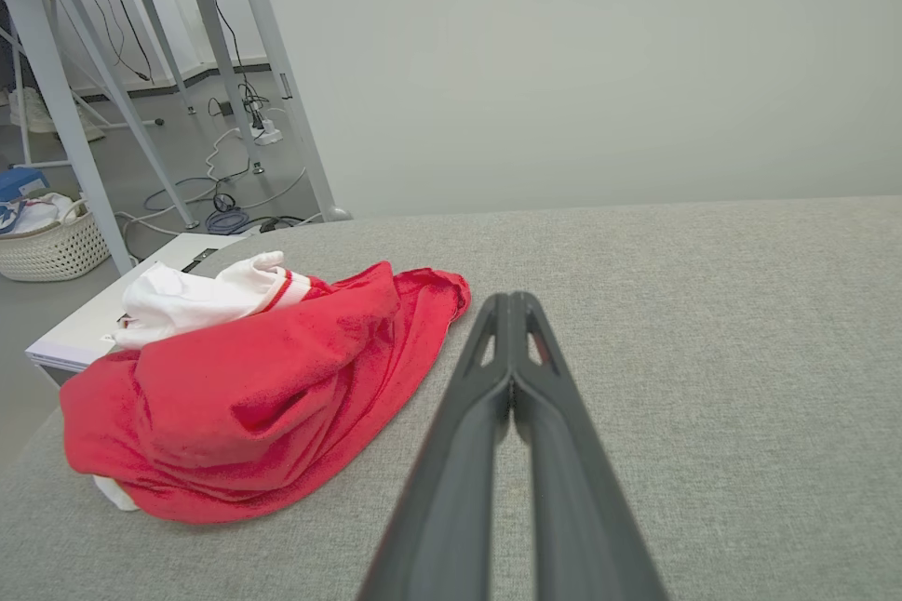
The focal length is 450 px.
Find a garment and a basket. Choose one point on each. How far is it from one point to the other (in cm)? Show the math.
Garment: pixel (221, 416), depth ≈ 18.2 cm
Basket: pixel (51, 253), depth ≈ 105.2 cm
Offset across the image ≈ 95.4 cm
Depth offset = 105.2 − 18.2 = 87.0 cm
Total distance = √(offset across the image² + depth offset²) = √(95.4² + 87.0²) = 129.1 cm
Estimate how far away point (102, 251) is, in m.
1.147
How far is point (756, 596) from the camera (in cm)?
18.3
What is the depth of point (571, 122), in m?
0.634
